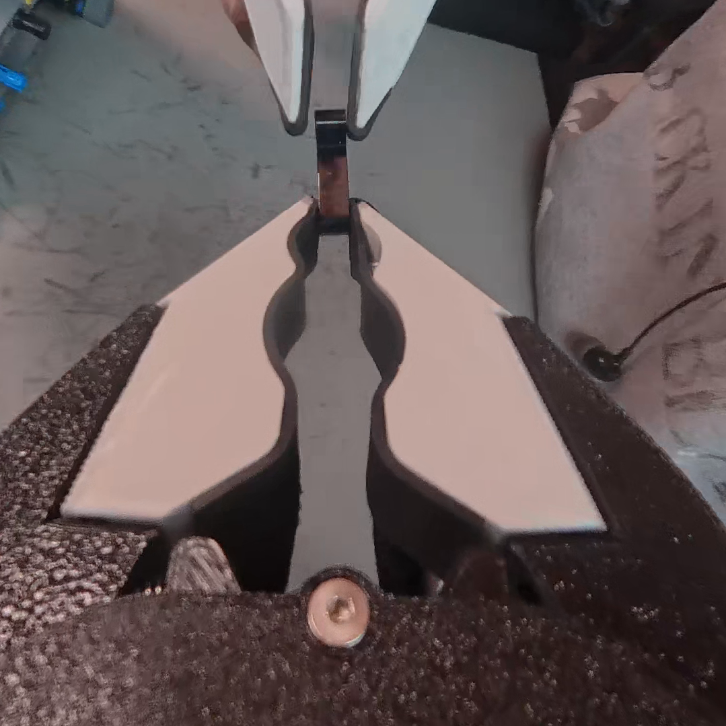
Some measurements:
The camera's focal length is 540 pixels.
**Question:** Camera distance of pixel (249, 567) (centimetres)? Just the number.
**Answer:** 17.2

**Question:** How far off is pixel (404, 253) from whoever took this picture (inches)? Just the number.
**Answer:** 4.3

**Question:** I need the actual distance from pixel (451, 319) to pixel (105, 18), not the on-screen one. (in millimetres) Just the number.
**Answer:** 190

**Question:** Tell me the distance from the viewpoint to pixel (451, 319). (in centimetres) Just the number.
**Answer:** 9.6

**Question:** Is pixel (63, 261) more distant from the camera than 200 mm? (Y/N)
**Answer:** N

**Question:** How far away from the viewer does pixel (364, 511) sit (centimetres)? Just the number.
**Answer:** 19.5

